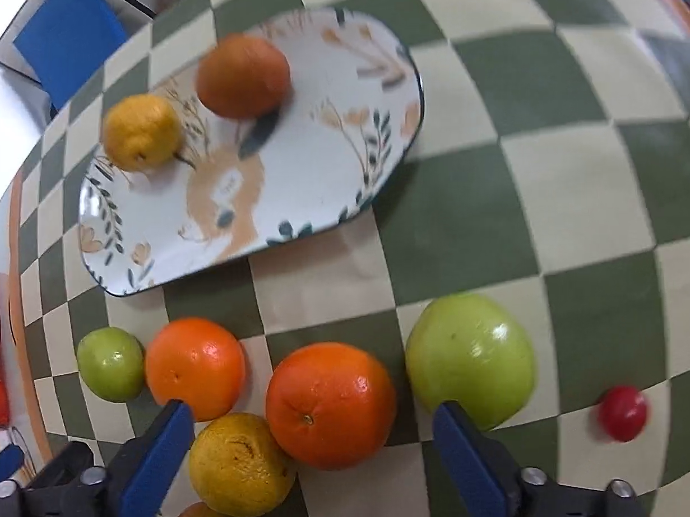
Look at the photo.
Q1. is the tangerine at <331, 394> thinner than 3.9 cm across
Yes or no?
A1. no

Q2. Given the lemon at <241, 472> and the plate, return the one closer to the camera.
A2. the lemon

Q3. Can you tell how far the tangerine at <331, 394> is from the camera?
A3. approx. 14.3 cm

